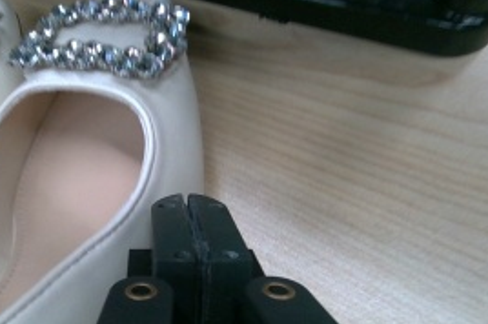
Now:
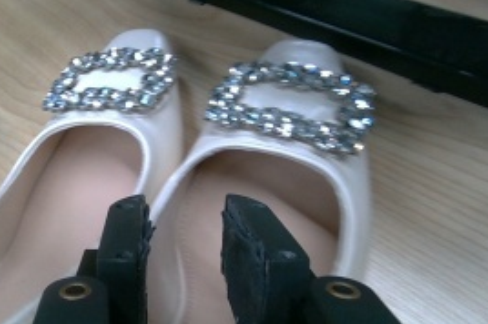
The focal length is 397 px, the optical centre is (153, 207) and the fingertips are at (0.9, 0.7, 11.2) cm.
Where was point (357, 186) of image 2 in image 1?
[167, 112]
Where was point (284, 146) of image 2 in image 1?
[84, 78]
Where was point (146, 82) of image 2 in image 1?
out of view
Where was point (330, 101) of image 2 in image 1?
[143, 30]
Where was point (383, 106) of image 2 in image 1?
[232, 44]
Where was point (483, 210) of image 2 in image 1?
[331, 135]
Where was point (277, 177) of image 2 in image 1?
[105, 123]
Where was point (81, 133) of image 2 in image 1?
out of view
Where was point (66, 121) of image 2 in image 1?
out of view
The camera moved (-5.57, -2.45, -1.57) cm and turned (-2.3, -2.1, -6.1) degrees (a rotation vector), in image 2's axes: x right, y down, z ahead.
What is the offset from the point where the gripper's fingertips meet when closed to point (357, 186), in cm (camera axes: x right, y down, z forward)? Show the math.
Match in image 1: (167, 112)
Lens distortion: small
With the camera's turn undone = (167, 112) rotated by (2.3, 2.1, 6.1) degrees = (193, 98)
Shift in x = 193 - 357 = -164 px
Pixels from centre = 193 - 153 = 40 px
Depth = (focal length · move right - pixels from centre · move ahead) / shift = (397 · (-5.57) - 40 · (-1.57)) / (-164) = (-2211.29 - (-62.8)) / (-164) = -2148.49 / (-164) = 13.1 cm
Right of the camera = (x - centre x) · depth / focal length = (357 - 153) · 13.1 / 397 = 6.7 cm
Down from the camera = (y - centre y) · depth / focal length = (186 - 207) · 13.1 / 397 = -0.7 cm
Offset = (right, down, depth) - fingertips = (6.7, -0.7, 13.1) - (0.9, 0.7, 11.2) = (5.8, -1.4, 1.9) cm
Between the fingers? no
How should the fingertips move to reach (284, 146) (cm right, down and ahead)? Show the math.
Match in image 1: (84, 78)
Lens distortion: small
With the camera's turn undone = (84, 78) rotated by (2.3, 2.1, 6.1) degrees = (113, 55)
Shift in x = 113 - 284 = -171 px
Pixels from centre = 113 - 153 = -40 px
Depth = (focal length · move right - pixels from centre · move ahead) / shift = (397 · (-5.57) - (-40) · (-1.57)) / (-171) = (-2211.29 - 62.8) / (-171) = -2274.09 / (-171) = 13.3 cm
Right of the camera = (x - centre x) · depth / focal length = (284 - 153) · 13.3 / 397 = 4.4 cm
Down from the camera = (y - centre y) · depth / focal length = (146 - 207) · 13.3 / 397 = -2.0 cm
Offset = (right, down, depth) - fingertips = (4.4, -2.0, 13.3) - (0.9, 0.7, 11.2) = (3.5, -2.7, 2.1) cm
Between the fingers? no
